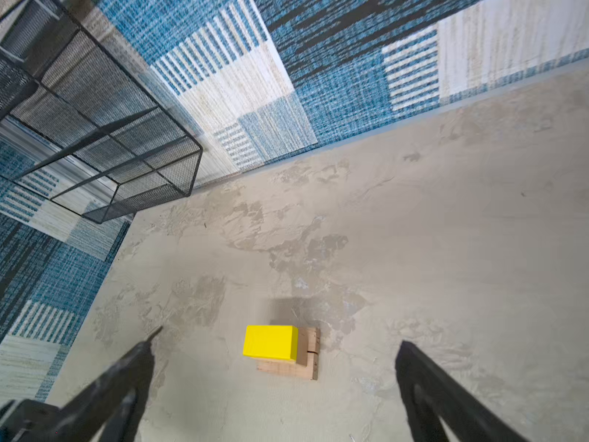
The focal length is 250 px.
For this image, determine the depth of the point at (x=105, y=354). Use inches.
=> 18.3 inches
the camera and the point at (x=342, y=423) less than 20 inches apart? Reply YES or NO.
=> YES
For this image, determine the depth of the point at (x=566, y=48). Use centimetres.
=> 35.9 centimetres
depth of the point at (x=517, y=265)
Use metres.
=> 0.265 metres
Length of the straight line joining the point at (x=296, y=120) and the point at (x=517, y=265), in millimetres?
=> 375 millimetres
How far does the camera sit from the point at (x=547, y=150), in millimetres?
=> 306 millimetres
